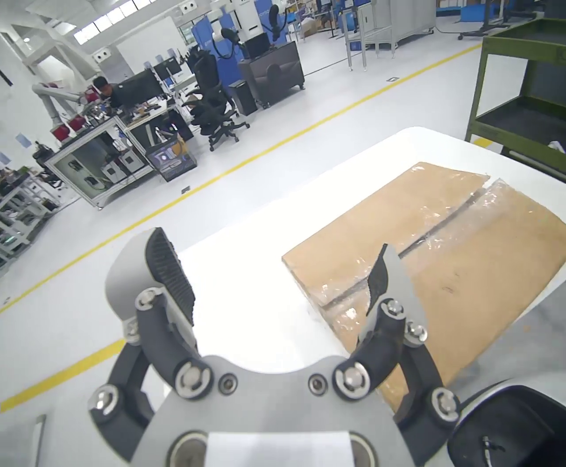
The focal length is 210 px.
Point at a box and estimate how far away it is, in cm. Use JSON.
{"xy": [490, 248], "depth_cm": 24.3}
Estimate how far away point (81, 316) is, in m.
1.659
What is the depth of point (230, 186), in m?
2.190
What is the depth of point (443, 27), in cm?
341.6
